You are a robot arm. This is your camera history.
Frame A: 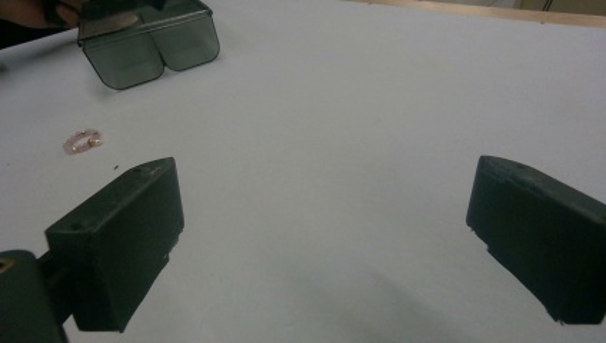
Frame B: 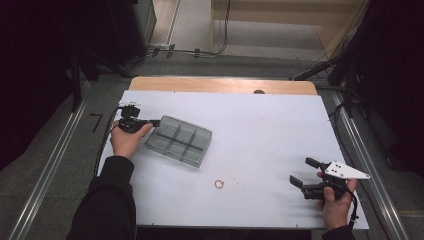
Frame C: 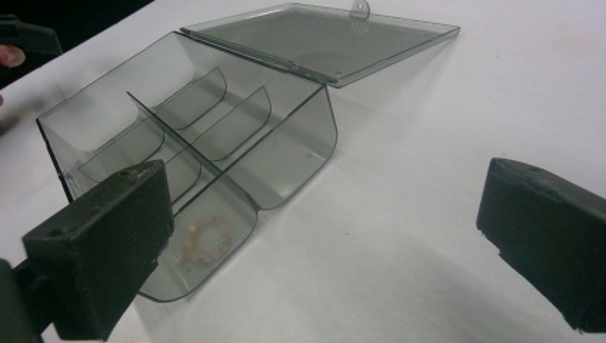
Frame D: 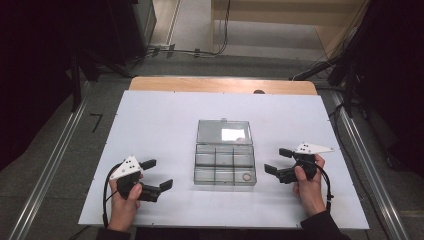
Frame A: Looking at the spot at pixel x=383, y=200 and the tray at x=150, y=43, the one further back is the tray at x=150, y=43.
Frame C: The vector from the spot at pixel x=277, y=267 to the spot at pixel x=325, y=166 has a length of 0.06 m.
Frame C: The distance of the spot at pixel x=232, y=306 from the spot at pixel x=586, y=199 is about 0.13 m.
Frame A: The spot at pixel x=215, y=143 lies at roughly 0.22 m from the camera.
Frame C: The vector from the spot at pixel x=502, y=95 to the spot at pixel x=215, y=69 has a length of 0.19 m.
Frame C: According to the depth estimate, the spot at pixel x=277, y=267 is 0.14 m from the camera.
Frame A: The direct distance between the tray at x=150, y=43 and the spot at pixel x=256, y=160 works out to 0.19 m.
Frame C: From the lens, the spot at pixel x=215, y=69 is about 0.23 m away.
